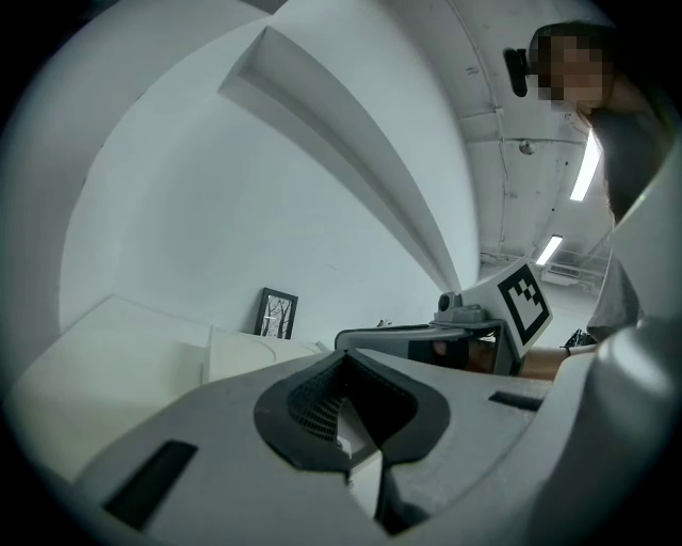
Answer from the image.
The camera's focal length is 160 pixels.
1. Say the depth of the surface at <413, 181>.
58.6 centimeters
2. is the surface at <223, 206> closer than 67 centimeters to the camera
yes
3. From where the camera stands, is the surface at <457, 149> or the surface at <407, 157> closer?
the surface at <407, 157>
